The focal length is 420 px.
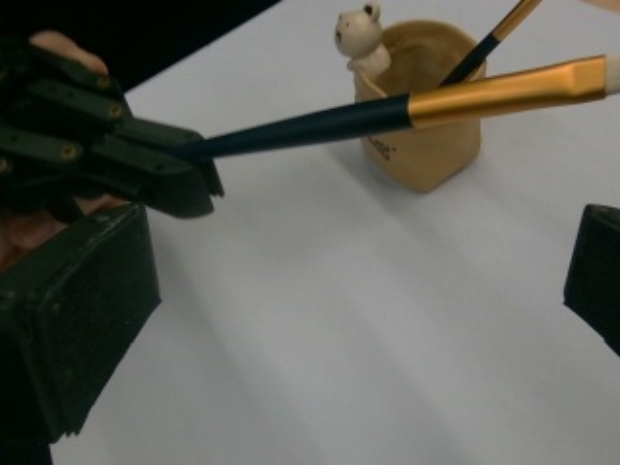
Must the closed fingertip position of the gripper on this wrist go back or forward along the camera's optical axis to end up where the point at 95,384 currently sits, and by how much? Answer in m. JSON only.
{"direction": "back", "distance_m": 0.045}

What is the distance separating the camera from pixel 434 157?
0.804 ft

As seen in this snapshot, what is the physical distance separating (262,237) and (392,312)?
10.5 cm

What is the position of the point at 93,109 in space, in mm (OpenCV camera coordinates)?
(-83, -48, 168)

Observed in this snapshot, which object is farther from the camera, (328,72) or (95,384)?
(328,72)

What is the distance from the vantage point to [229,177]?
1.093 ft

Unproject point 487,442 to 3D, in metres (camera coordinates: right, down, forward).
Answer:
(0.082, 0.098, 0.189)

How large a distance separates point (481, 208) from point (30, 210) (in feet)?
0.76

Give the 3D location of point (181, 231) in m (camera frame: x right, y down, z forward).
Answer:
(-0.094, -0.001, 0.316)

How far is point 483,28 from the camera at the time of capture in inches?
13.66

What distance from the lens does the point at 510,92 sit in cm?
7.5

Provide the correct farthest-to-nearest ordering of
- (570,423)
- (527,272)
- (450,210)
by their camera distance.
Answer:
(450,210) > (527,272) > (570,423)

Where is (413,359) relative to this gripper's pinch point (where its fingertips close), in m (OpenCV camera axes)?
(0.038, 0.061, 0.107)

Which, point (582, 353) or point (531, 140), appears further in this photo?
point (531, 140)

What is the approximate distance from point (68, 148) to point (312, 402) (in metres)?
0.16

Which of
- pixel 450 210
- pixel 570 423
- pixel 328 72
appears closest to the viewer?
pixel 570 423

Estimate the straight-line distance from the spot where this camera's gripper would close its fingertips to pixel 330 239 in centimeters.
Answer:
16.4

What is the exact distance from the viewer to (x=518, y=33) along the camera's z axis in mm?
331

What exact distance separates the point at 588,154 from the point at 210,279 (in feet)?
0.84

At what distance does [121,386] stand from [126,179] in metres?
0.16

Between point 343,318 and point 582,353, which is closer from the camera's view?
point 582,353

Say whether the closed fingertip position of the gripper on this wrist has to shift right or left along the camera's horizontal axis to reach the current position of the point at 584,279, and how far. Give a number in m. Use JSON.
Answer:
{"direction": "right", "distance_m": 0.039}

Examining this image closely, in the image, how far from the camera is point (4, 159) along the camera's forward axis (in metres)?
0.16

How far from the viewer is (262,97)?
0.38 meters

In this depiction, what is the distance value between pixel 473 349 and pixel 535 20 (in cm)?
28.5

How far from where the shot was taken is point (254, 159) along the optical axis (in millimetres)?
335

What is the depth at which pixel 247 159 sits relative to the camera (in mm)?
338
